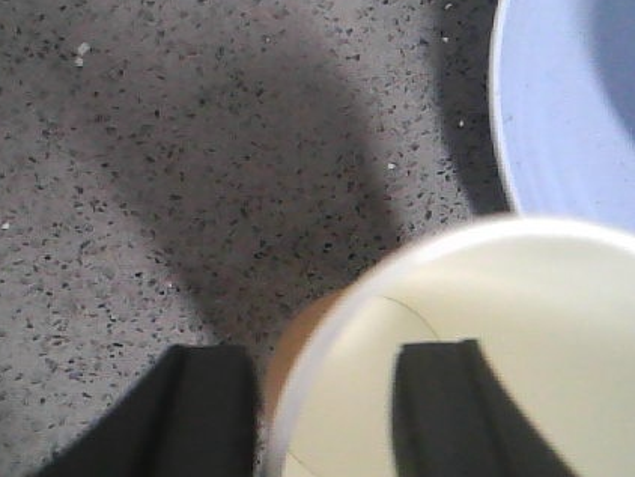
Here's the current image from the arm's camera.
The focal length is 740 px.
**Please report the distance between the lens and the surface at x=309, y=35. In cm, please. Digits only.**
24.4

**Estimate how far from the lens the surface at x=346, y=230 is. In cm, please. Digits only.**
24.3

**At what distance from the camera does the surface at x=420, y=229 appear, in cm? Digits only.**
24.6

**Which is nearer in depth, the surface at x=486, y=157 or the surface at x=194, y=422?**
surface at x=194, y=422

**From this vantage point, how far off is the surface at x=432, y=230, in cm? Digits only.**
24.7

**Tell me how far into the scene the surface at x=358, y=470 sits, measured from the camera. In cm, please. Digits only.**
20.7

